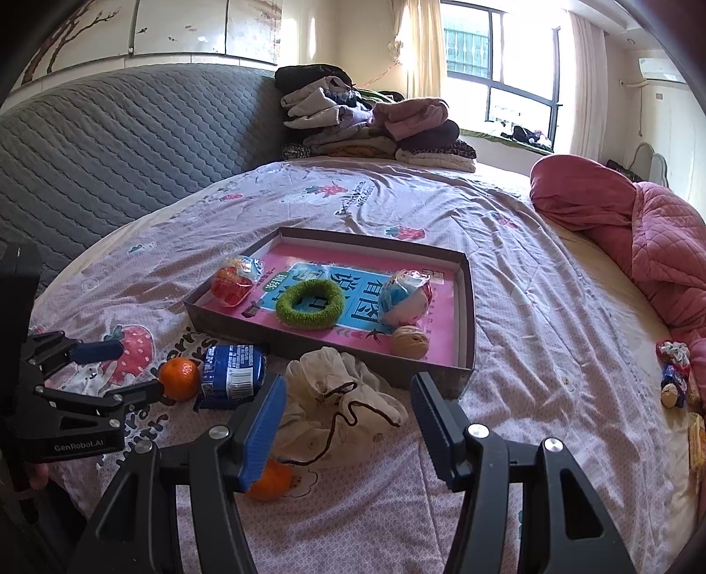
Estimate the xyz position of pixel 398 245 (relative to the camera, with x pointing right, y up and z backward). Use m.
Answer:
(0.071, 0.093, -0.390)

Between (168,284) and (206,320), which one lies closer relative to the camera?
(206,320)

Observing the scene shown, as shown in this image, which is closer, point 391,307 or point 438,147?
point 391,307

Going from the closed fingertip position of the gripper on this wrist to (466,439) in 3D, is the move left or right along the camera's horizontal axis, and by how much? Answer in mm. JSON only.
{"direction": "right", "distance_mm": 35}

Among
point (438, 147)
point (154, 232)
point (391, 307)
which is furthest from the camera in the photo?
point (438, 147)

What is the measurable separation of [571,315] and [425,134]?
42.46 inches

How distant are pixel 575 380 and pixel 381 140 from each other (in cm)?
130.5

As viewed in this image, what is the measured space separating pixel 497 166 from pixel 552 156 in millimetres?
2092

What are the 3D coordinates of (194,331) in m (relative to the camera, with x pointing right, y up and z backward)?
(-0.179, -0.026, -0.275)

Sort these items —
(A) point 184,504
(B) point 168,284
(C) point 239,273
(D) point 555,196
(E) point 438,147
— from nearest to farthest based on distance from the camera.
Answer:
(A) point 184,504
(C) point 239,273
(B) point 168,284
(D) point 555,196
(E) point 438,147

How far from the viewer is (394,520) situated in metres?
0.136

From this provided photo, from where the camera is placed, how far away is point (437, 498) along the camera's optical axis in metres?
0.144

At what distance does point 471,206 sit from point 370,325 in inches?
19.34

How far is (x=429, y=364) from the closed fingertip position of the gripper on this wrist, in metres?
0.094

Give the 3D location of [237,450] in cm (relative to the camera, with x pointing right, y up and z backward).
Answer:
(-3.4, -4.3, -6.9)

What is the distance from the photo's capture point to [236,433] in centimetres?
7.4

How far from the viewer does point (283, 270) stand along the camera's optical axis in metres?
0.377

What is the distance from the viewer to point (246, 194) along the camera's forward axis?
669mm

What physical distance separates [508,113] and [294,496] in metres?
3.786

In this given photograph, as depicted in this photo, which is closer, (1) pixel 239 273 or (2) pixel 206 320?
(2) pixel 206 320

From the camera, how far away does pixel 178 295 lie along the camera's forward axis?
1.077 feet

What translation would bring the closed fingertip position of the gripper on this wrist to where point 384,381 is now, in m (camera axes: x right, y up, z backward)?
(0.028, -0.026, -0.099)

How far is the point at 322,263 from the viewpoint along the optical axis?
388 mm

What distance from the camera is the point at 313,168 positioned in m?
0.868

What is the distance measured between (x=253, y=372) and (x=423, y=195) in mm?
619

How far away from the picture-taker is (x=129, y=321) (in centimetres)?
27.3

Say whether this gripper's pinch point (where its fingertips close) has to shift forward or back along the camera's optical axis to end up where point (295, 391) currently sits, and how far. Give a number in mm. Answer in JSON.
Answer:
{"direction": "forward", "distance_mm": 48}
